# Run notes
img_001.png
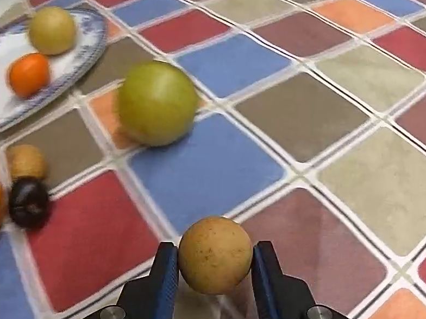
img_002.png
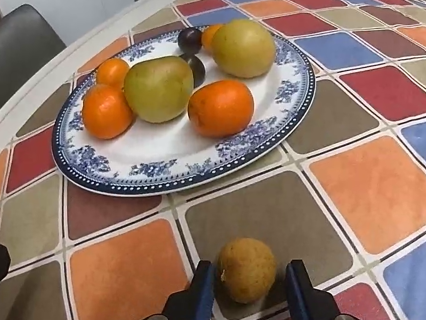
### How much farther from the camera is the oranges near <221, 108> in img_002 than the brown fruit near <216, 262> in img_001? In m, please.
0.049m

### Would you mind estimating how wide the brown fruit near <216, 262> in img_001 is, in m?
0.025m

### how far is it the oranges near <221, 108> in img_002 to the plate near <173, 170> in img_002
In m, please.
0.044m

